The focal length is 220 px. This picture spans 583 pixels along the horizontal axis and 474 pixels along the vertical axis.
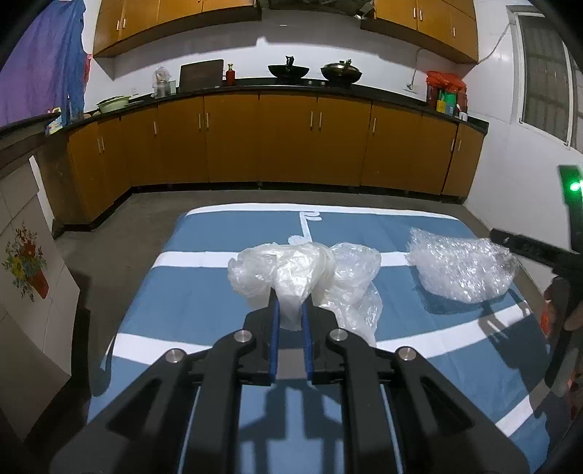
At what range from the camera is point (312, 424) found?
122 mm

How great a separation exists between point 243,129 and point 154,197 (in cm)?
91.6

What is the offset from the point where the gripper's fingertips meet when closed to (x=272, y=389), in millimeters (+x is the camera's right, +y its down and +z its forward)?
(-14, 83, 15)

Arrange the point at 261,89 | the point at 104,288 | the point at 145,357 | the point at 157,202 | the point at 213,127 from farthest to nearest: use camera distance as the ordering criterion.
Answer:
the point at 157,202 > the point at 213,127 > the point at 261,89 > the point at 104,288 > the point at 145,357

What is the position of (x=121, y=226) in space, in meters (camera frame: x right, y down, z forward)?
(-1.178, -0.086, 1.237)

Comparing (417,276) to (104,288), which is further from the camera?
(104,288)

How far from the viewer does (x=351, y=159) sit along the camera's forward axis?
1504 millimetres

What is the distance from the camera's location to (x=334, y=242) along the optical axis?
303 mm

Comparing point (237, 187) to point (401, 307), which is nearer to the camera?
point (401, 307)

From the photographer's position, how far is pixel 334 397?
14.0 cm

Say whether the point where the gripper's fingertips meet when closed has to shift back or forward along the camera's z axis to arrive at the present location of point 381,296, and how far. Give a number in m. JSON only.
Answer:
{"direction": "forward", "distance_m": 0.096}

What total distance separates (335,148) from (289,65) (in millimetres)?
712

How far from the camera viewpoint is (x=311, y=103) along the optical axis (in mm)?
1270

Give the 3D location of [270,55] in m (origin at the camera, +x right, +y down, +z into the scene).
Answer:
(-0.176, -1.575, 1.452)

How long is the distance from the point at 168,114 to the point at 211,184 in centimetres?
66.1

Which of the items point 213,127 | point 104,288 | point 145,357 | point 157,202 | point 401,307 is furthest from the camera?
point 157,202

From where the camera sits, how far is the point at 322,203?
59.79 inches

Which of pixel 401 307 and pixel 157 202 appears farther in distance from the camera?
pixel 157 202

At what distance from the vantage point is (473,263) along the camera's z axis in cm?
22.0

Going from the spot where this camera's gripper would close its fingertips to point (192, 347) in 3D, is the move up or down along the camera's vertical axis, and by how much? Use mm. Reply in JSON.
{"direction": "down", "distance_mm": 62}

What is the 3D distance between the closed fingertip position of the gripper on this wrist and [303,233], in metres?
0.194

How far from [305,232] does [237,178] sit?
139.6 centimetres

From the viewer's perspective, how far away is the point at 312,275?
113 millimetres

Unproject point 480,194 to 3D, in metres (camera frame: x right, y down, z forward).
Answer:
(1.720, -0.403, 1.459)

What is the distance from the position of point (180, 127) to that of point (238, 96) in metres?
0.477

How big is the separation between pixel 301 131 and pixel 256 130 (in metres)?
0.307

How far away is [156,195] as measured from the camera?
159.8 centimetres
